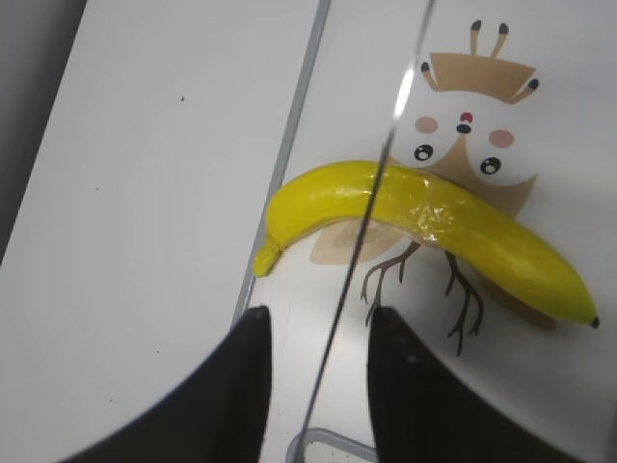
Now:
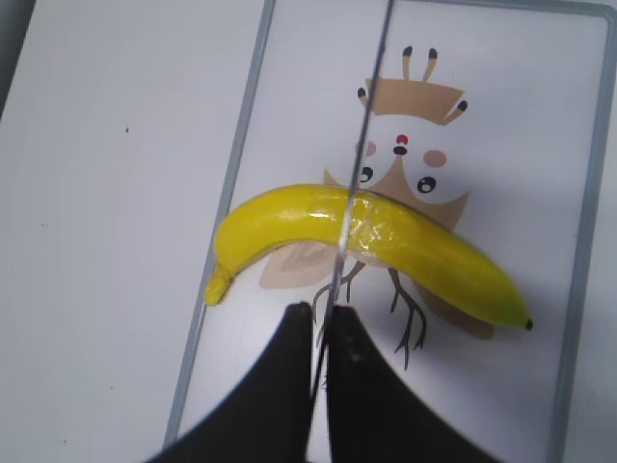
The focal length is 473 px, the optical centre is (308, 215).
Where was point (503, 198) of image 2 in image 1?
[574, 183]
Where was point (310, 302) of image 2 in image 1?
[362, 279]
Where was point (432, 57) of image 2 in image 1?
[502, 32]
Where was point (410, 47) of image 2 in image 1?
[479, 21]
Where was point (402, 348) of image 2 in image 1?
[456, 333]
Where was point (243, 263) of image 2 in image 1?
[295, 237]
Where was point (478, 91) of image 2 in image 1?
[550, 69]
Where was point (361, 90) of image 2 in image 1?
[424, 64]
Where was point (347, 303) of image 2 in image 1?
[399, 284]
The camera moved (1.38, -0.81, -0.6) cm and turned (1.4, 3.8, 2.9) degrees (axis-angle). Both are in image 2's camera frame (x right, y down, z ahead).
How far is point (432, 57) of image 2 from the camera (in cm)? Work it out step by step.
Same point in image 1: (502, 32)
Lens distortion: small
With the camera's turn undone = (502, 32) rotated by (-1.4, -3.8, -2.9) degrees = (456, 41)
Disparity in x = 456 − 432 = 24 px
Pixels from centre = 456 − 308 = 148 px
Depth = (focal length × move right − pixels from centre × move ahead) / disparity = (473 × 1.38 − 148 × (-0.6)) / 24 = (652.74 − (-88.8)) / 24 = 741.54 / 24 = 30.9 cm
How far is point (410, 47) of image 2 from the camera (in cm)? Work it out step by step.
Same point in image 1: (479, 21)
Lens distortion: small
With the camera's turn undone = (479, 21) rotated by (-1.4, -3.8, -2.9) degrees = (434, 31)
Disparity in x = 434 − 410 = 24 px
Pixels from centre = 434 − 308 = 126 px
Depth = (focal length × move right − pixels from centre × move ahead) / disparity = (473 × 1.38 − 126 × (-0.6)) / 24 = (652.74 − (-75.6)) / 24 = 728.34 / 24 = 30.3 cm
